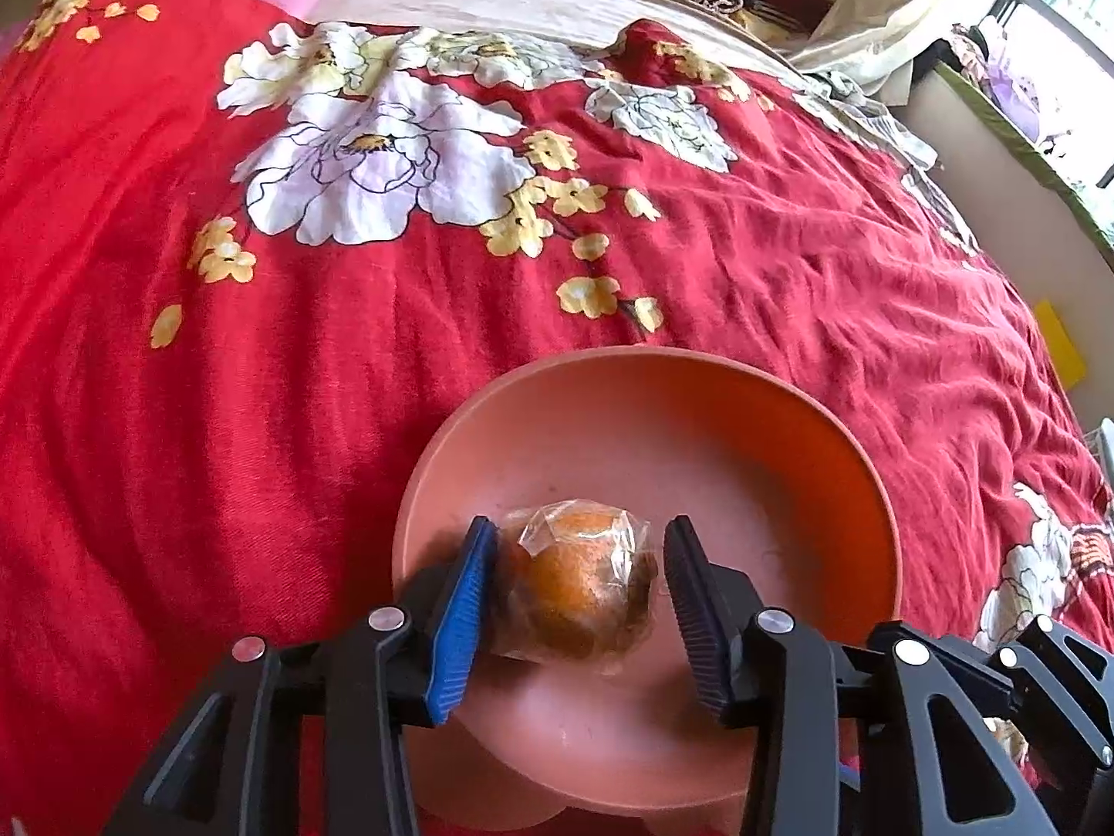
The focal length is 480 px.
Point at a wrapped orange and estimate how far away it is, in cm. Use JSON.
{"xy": [579, 588], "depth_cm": 9.8}
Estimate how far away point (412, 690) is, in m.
0.062
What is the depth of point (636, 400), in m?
0.145
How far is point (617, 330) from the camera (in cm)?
17.1
